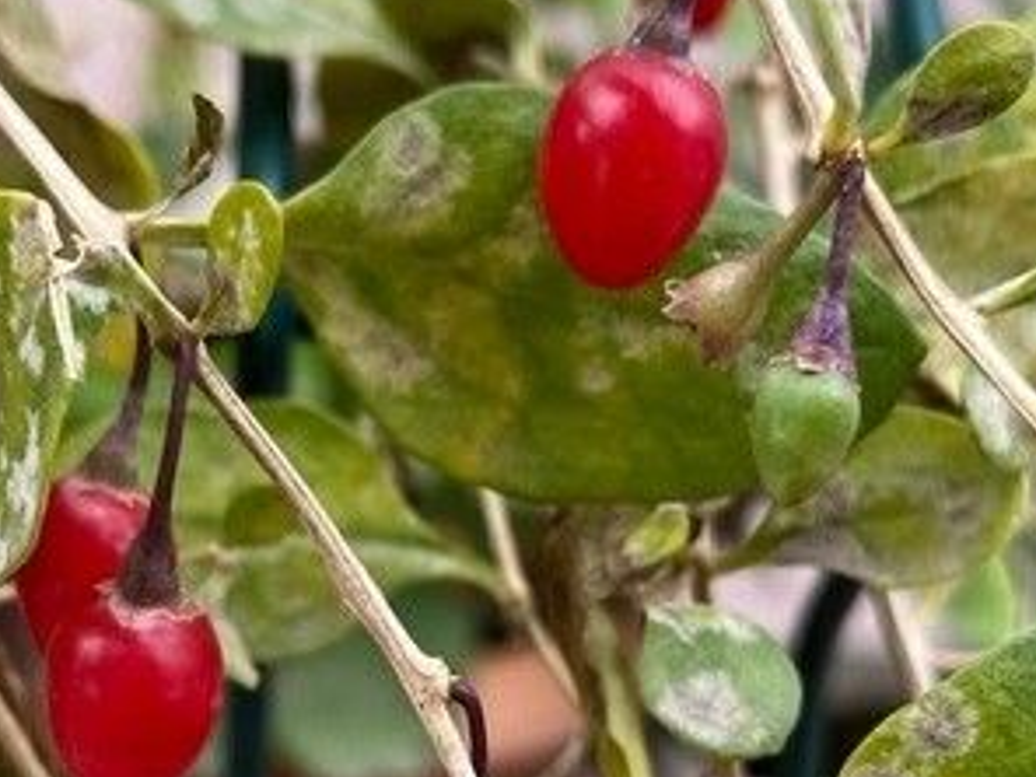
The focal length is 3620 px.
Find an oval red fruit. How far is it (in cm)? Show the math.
Pixel: (631, 162)
Opposite edges: (600, 285), (659, 54)
Span in the image = √((659 − 600)² + (285 − 54)²) = 238 px
Real span ≈ 1.4 cm
Depth = focal length × real span ÷ span in the image = 3620 × 1.4 ÷ 238 = 21.3 cm
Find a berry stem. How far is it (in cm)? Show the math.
Pixel: (159, 523)
Opposite edges: (145, 607), (190, 341)
Span in the image = √((190 − 145)² + (607 − 341)²) = 270 px
Real span ≈ 1.7 cm
Depth = focal length × real span ÷ span in the image = 3620 × 1.7 ÷ 270 = 22.8 cm
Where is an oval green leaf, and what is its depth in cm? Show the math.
Pixel: (530, 323)
Opposite edges: (285, 211), (873, 421)
Span in the image = √((873 − 285)² + (421 − 211)²) = 624 px
Real span ≈ 4.1 cm
Depth = focal length × real span ÷ span in the image = 3620 × 4.1 ÷ 624 = 23.8 cm
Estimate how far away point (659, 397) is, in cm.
23.3
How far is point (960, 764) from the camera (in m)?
0.21
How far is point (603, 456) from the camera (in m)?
0.23
